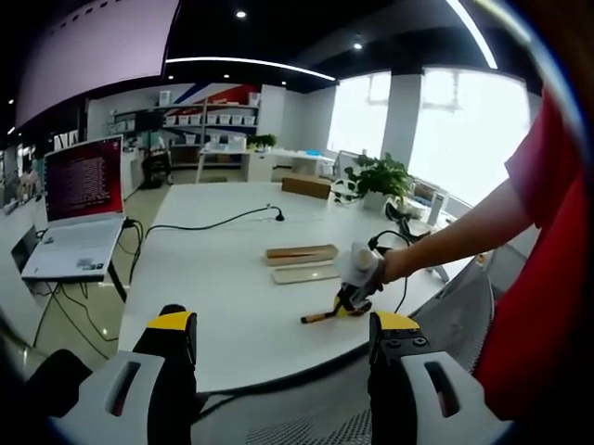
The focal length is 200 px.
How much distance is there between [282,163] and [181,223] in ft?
15.720

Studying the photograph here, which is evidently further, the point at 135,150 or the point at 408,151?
the point at 135,150

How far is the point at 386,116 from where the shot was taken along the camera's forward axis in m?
2.780

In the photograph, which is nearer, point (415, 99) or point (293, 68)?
point (415, 99)

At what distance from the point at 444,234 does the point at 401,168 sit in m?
0.953

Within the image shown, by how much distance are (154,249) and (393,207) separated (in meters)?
1.221

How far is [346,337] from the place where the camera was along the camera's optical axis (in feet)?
1.171

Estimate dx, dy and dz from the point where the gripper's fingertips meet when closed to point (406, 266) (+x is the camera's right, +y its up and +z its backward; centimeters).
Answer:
(20.8, -2.5, -18.0)

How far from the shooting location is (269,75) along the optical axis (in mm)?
4738

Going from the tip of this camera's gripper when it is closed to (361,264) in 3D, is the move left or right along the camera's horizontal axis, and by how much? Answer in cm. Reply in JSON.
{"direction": "right", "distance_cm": 11.4}

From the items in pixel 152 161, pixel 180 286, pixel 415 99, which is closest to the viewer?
pixel 180 286

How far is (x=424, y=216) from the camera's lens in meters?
1.245

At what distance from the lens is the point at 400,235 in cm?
85.0

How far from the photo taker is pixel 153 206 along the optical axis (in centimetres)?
262.5

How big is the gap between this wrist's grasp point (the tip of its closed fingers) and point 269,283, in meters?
0.382

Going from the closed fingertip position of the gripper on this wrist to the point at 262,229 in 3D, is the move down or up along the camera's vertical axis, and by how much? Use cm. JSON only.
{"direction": "up", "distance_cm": 3.2}

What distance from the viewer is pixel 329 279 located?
1.740ft

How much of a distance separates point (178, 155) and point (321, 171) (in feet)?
13.993

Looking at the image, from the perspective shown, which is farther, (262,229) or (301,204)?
(301,204)

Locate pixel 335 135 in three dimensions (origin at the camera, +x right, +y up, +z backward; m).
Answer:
(1.079, 2.179, -4.379)

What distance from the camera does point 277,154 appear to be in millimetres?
3261

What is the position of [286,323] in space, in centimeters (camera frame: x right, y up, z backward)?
(-1.1, -21.0, -38.2)

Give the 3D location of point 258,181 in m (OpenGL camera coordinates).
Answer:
(-0.555, 0.731, -3.218)

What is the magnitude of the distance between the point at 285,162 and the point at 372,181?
4382mm

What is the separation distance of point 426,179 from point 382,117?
5.064 feet

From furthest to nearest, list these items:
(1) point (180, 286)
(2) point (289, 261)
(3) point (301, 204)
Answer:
(3) point (301, 204) > (2) point (289, 261) > (1) point (180, 286)

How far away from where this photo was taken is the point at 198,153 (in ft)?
16.609
